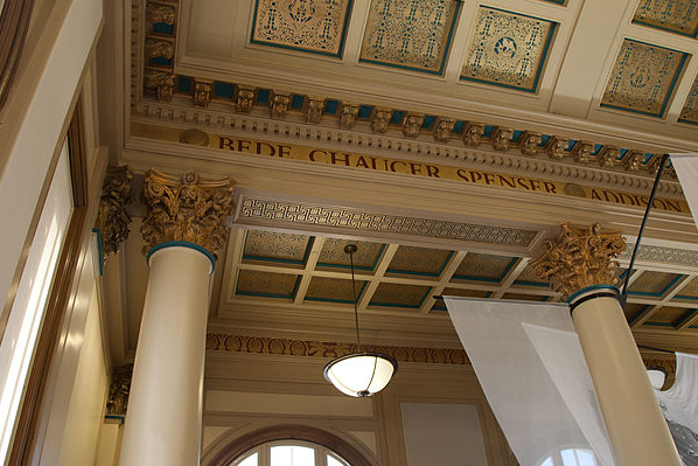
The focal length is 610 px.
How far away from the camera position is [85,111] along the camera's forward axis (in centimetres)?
372

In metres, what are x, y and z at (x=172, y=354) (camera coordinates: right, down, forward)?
(-1.09, 0.75, 3.77)

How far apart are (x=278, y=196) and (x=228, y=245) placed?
1706mm

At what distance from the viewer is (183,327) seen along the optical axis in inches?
153

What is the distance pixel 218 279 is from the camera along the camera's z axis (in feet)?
22.9

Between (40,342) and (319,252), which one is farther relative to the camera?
(319,252)

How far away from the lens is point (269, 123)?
207 inches

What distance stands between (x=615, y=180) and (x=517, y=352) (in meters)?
2.36

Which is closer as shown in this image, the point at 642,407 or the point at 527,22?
the point at 642,407

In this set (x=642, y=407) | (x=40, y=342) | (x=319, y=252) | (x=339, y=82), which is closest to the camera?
(x=40, y=342)

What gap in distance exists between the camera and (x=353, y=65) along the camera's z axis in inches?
210

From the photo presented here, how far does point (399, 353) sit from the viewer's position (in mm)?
8203

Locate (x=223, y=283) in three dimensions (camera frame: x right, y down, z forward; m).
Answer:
(-1.44, 0.58, 7.06)

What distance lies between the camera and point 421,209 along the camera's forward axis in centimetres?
537

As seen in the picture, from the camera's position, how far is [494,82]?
5615 mm

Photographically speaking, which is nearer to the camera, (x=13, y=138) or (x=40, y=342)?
(x=13, y=138)

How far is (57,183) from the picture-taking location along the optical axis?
331 cm

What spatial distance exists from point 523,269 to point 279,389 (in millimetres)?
3293

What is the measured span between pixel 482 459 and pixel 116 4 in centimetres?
656

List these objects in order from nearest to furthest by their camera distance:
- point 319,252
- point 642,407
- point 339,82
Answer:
point 642,407 → point 339,82 → point 319,252

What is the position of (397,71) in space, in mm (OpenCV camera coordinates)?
(424, -1406, 5403)

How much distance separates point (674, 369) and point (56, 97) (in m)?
9.32

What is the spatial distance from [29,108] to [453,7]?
3974 mm
